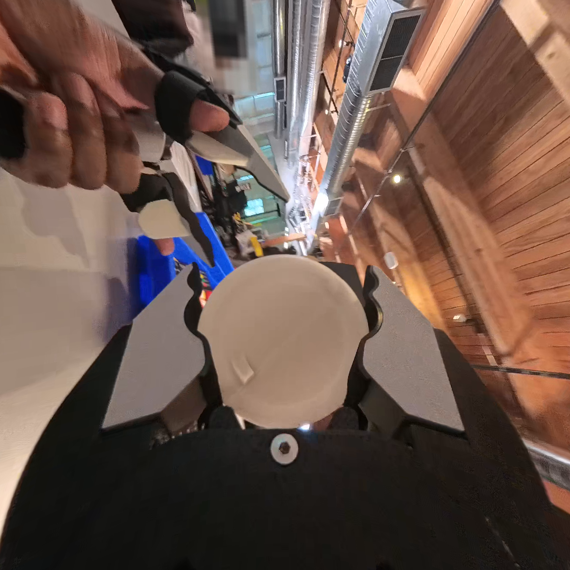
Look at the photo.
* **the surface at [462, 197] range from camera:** 2557 mm
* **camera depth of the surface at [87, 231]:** 247 mm
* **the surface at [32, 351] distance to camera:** 162 mm
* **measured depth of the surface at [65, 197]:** 228 mm
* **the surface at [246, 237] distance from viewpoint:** 4273 mm
